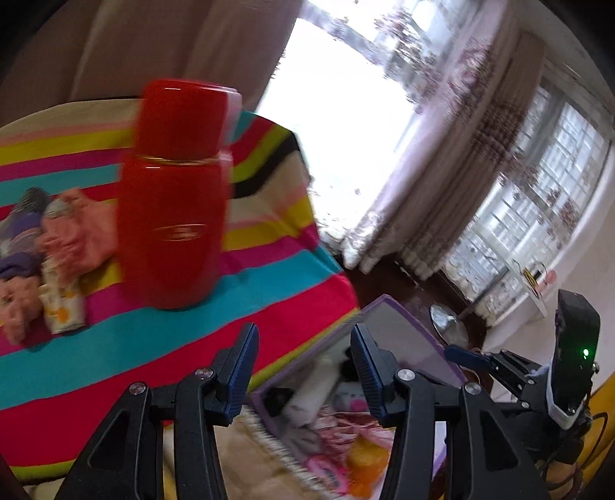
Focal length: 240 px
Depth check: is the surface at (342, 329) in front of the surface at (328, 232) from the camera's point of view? Yes.
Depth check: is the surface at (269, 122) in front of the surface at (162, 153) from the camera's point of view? No.
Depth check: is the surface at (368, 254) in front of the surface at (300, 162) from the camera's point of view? No.
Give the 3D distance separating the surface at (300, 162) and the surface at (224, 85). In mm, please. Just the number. 332
